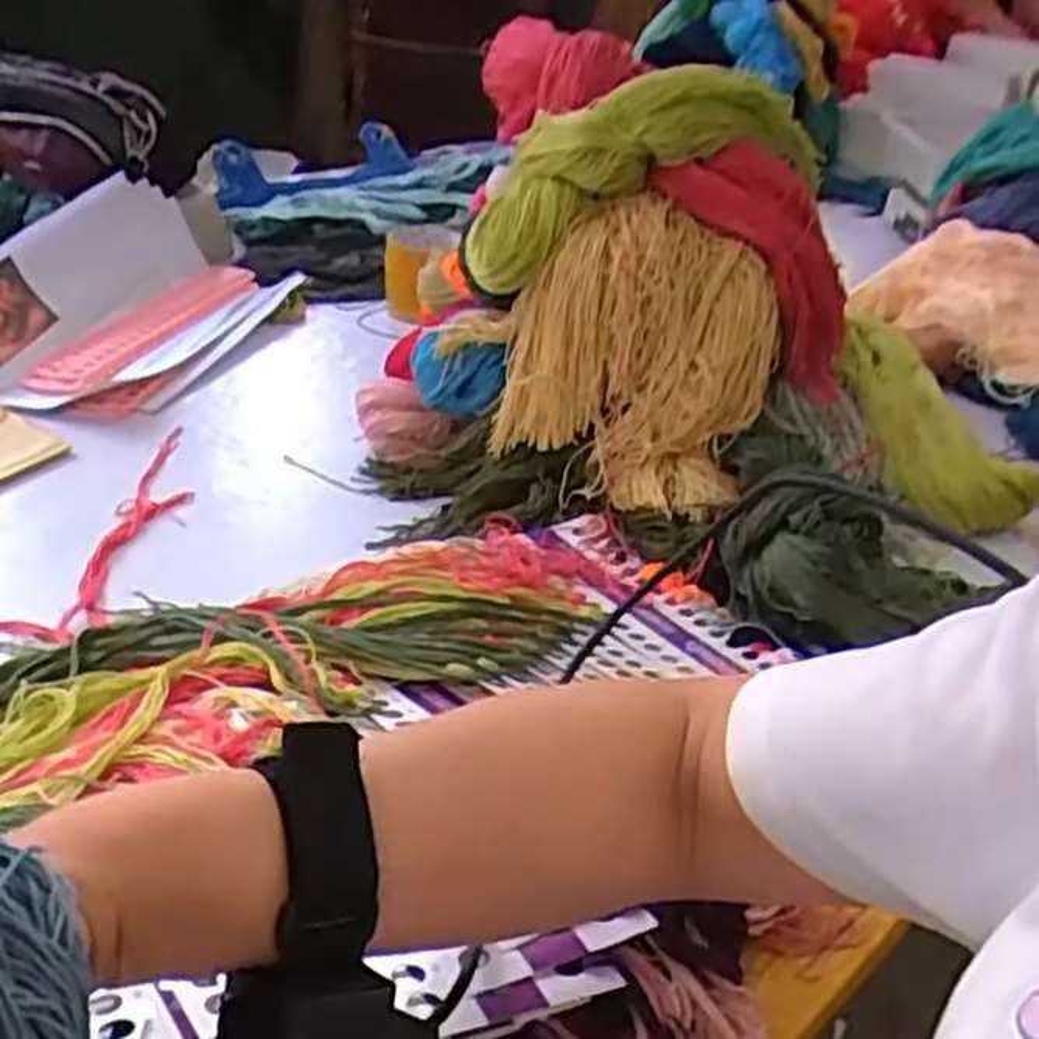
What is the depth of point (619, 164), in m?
0.77
